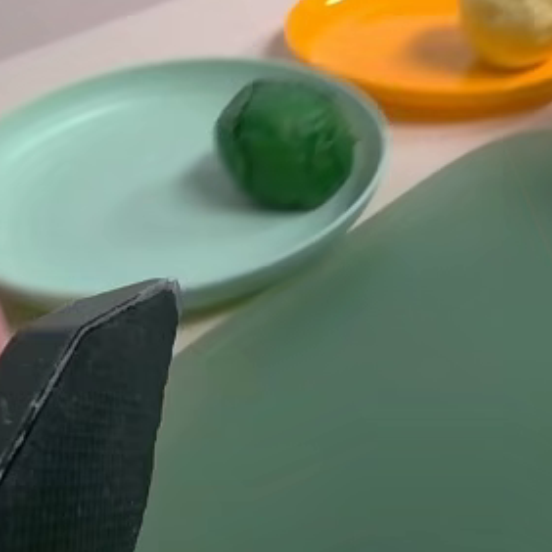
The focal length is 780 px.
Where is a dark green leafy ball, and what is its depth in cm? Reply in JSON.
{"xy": [284, 136], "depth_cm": 31.8}
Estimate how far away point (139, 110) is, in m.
0.409
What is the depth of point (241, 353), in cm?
26.5
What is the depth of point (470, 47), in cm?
47.0
